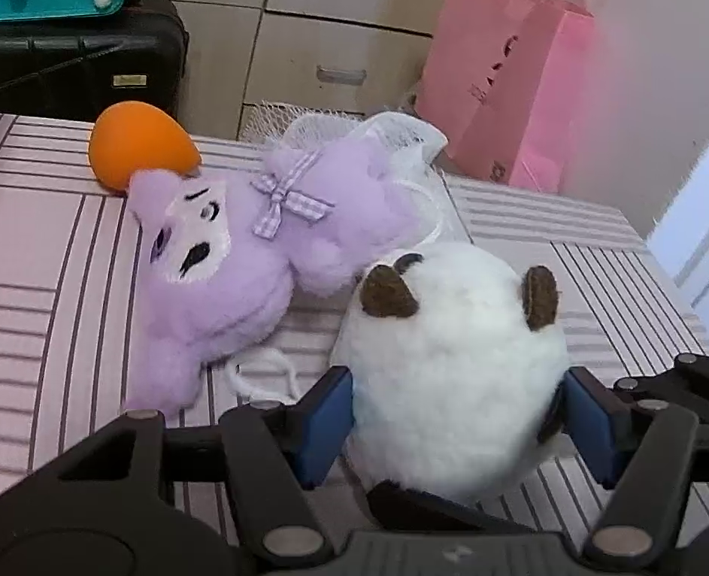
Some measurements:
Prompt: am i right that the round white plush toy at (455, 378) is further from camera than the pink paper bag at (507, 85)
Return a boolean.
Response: False

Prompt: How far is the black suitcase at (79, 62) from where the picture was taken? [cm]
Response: 63.7 centimetres.

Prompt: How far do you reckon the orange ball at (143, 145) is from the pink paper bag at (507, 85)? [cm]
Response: 55.9 centimetres.

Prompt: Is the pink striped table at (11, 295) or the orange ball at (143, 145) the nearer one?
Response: The pink striped table.

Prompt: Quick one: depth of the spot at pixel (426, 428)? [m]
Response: 0.140 metres.

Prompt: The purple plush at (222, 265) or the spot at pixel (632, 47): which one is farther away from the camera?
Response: The spot at pixel (632, 47).

